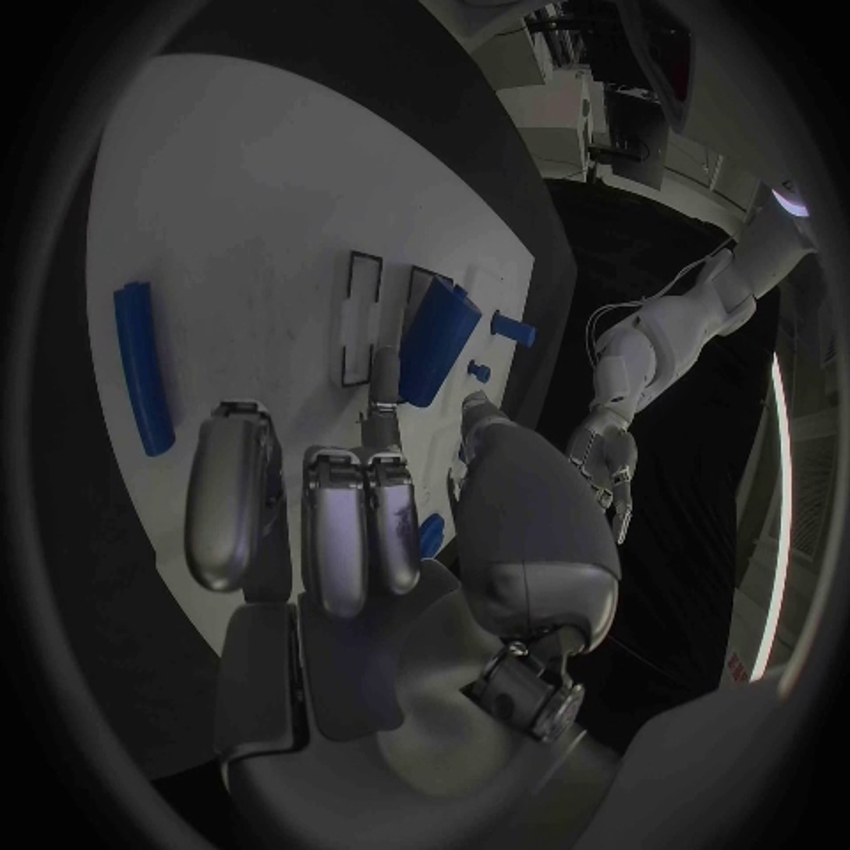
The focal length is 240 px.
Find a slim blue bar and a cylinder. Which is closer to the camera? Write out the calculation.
Slim blue bar: at (503, 326), depth ≈ 21.7 cm
Cylinder: at (447, 317), depth ≈ 12.0 cm
Comparison: 12.0 < 21.7
Answer: cylinder
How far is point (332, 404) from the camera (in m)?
0.13
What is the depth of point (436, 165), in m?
0.12
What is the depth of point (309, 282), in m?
0.10
